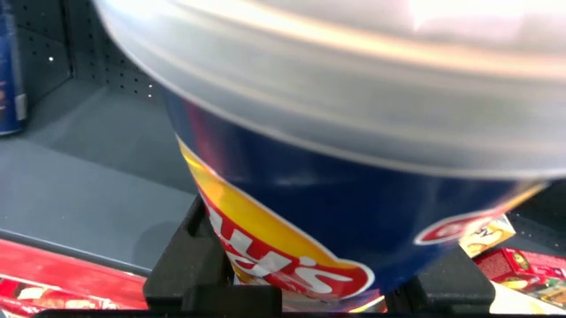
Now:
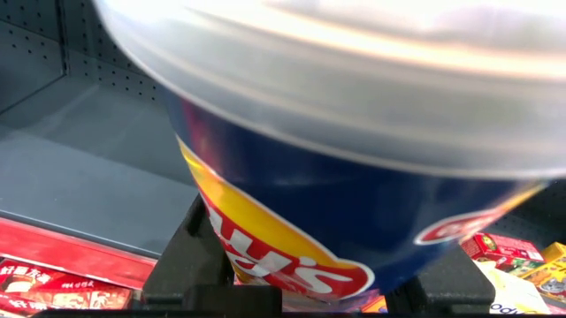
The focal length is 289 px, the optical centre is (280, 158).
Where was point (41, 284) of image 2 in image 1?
[52, 291]
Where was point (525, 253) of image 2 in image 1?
[559, 271]
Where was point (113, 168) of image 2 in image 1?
[121, 179]
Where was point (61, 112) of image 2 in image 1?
[67, 119]
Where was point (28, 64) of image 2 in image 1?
[34, 66]
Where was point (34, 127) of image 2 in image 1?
[39, 136]
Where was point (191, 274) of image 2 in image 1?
on the gripper
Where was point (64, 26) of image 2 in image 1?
[68, 26]
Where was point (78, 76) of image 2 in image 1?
[84, 78]
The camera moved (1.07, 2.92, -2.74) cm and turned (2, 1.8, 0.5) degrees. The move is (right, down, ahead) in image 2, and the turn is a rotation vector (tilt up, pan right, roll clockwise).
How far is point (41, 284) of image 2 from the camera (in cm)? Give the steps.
In image 1: (52, 291)
Lens distortion: small
Corrected for the turn = (52, 291) rotated by (-2, -1.8, -0.5) degrees = (34, 309)
Shift in y = 309 − 284 = 25 px
Pixels from centre = 309 − 158 = 151 px
Depth = (focal length × move down − pixels from centre × move ahead) / shift = (289 × 2.92 − 151 × (-2.74)) / 25 = (843.88 − (-413.74)) / 25 = 1257.62 / 25 = 50.3 cm
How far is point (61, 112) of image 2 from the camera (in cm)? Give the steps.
In image 1: (67, 119)
Lens distortion: small
Corrected for the turn = (67, 119) rotated by (-2, -1.8, -0.5) degrees = (53, 130)
Shift in y = 130 − 112 = 18 px
Pixels from centre = 130 − 158 = -28 px
Depth = (focal length × move down − pixels from centre × move ahead) / shift = (289 × 2.92 − (-28) × (-2.74)) / 18 = (843.88 − 76.72) / 18 = 767.16 / 18 = 42.6 cm
